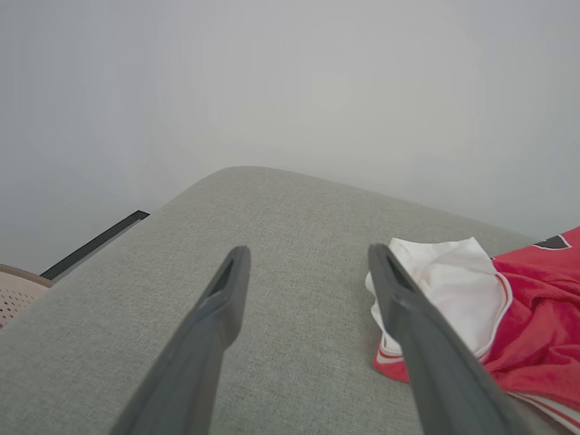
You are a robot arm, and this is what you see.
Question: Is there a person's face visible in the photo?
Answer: No

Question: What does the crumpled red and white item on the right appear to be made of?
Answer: Fabric

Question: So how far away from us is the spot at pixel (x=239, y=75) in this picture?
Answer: 57.2 centimeters.

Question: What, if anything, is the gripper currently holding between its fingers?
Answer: Nothing

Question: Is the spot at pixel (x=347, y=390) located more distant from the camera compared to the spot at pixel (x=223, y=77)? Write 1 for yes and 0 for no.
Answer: 0

